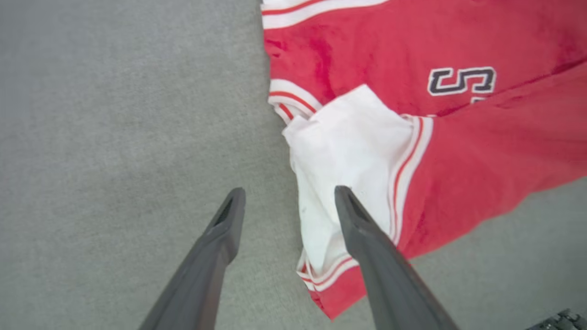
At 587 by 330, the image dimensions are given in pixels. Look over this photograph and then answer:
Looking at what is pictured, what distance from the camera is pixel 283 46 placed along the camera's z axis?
0.191 metres

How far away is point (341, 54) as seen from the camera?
0.189m

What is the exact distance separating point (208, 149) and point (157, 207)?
2.47 inches

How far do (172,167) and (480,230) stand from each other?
274mm

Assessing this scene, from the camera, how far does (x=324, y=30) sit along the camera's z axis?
0.189 m

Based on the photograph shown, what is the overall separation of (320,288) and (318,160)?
0.279 ft

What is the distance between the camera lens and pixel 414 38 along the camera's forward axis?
7.85 inches

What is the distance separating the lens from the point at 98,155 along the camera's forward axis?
0.187m

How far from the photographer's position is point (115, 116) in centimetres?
19.2

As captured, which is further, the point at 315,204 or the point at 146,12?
the point at 146,12

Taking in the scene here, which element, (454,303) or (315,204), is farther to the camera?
(454,303)

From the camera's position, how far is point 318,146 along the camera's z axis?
0.151 metres

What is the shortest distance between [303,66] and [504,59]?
0.628 feet

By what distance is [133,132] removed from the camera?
0.190 metres

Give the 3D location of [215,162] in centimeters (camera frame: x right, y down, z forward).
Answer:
(-6.4, 0.5, 18.7)

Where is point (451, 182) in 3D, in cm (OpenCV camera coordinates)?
(12.0, 2.0, 16.9)

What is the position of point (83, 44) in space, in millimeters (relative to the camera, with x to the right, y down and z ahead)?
(-200, -107, 206)

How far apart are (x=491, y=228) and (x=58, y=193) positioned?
383 mm

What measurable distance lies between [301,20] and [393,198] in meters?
0.162

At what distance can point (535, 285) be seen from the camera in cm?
20.5
